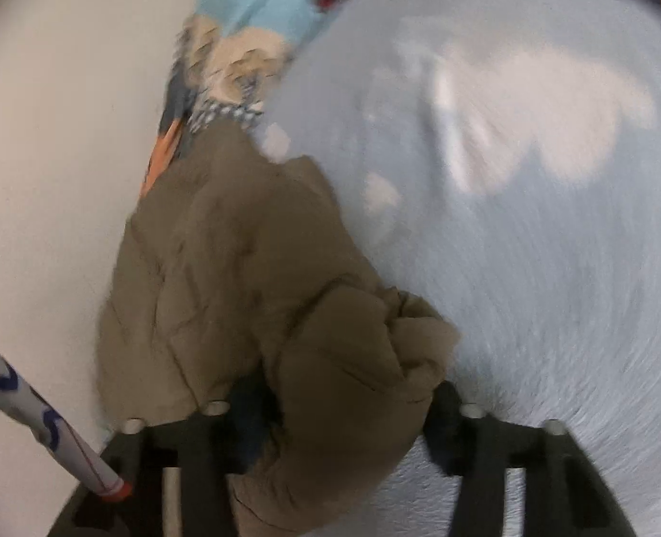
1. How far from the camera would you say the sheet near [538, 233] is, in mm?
94 millimeters
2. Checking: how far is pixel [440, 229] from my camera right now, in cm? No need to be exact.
13 centimeters
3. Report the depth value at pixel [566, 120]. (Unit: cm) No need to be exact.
9 centimeters
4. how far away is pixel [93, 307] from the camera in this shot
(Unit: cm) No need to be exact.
93 centimeters
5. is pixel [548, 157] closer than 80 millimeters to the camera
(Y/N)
N
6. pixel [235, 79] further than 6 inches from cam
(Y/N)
Y
